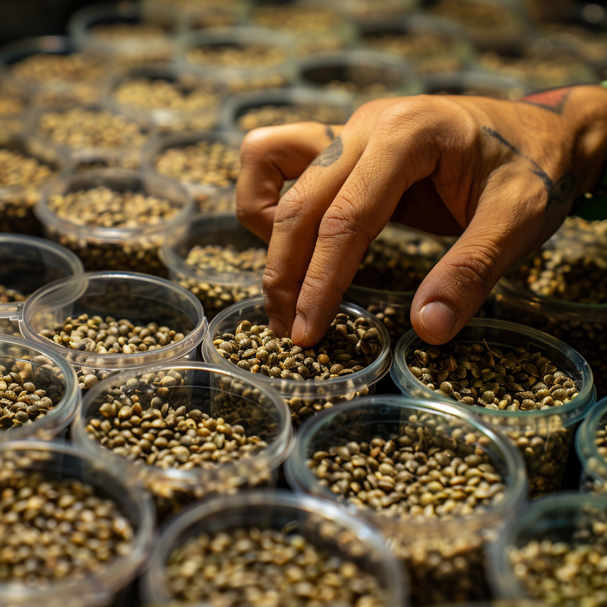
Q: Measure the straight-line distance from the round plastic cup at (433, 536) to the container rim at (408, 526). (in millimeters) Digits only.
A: 8
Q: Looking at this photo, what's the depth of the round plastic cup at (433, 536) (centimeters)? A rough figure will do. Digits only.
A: 31
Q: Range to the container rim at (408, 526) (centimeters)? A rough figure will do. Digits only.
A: 30
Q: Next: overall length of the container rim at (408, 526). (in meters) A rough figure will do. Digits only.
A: 0.07
